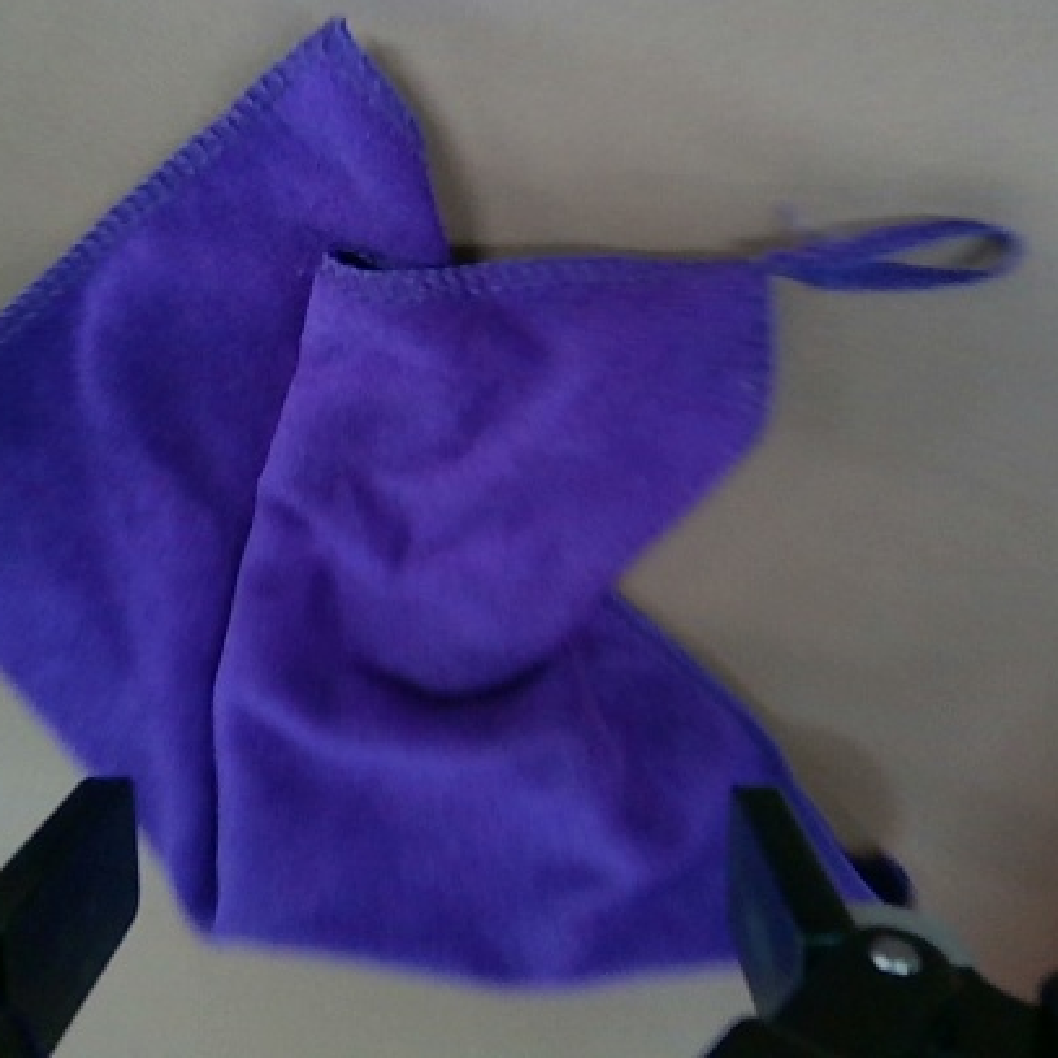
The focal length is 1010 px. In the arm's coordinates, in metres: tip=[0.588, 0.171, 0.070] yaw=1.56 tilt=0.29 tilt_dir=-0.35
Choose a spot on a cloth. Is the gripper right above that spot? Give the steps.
Cloth: at (422, 591)
Going straight down, the gripper lands at: (482, 603)
Error right in the image: about -0.013 m
Error up in the image: about 0.002 m
Image right, in the arm's axes = (cos(yaw), sin(yaw)) = (cos(1.56), sin(1.56)) = (0.011, 1.000)
Image up, in the arm's axes = (-sin(yaw), cos(yaw)) = (-1.000, 0.011)
Move = error right * image right + error up * image up = -0.013 * (0.011, 1.000) + 0.002 * (-1.000, 0.011) = (-0.002, -0.013) m
New position = tip + move = (0.588, 0.171) + (-0.002, -0.013) = (0.586, 0.158) m
Distance to move = sqrt((-0.002)^2 + (-0.013)^2) = 0.013 m
Lined up (within 0.02 m)? 0.013 < 0.02, so yes
